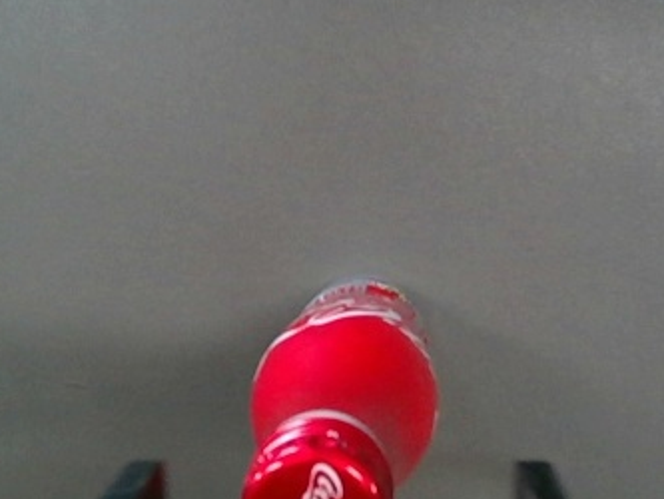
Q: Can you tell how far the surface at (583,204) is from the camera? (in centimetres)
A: I'd estimate 30.7 cm.
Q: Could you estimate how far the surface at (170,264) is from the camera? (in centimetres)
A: 32.3 cm.
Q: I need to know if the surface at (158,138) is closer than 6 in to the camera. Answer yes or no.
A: no
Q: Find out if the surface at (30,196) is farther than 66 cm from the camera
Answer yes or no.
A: no
